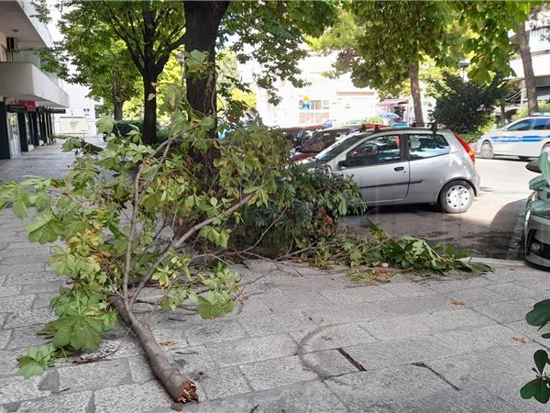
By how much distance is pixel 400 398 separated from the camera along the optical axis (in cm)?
311

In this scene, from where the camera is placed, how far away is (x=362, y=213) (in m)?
7.15

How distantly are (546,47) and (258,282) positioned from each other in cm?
3445

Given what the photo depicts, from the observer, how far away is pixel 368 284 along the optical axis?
5.37 m

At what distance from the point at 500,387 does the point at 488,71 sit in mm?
6907

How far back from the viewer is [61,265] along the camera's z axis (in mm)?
3418

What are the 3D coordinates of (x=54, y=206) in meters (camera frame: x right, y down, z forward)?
(-1.48, 0.00, 3.54)

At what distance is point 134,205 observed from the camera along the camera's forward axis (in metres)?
4.16

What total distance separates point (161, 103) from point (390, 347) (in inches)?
104

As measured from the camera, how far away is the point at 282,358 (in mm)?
3646

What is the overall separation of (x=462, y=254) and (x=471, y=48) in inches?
172

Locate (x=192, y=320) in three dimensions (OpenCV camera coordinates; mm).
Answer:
(-684, 942, 4345)

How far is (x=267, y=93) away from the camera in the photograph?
1788 centimetres

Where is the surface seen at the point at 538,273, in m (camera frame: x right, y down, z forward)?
(2.97, 0.75, 5.88)

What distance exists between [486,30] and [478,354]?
21.8 feet

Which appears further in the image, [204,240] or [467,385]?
[204,240]

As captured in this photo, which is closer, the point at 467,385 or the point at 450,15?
the point at 467,385

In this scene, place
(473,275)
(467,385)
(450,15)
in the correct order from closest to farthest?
(467,385) < (473,275) < (450,15)

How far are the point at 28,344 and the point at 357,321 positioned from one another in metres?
2.52

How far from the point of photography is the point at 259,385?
327 cm

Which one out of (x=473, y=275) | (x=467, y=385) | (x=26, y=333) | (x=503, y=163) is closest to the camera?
(x=467, y=385)

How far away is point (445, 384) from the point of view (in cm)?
328

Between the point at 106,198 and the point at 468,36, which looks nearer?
the point at 106,198
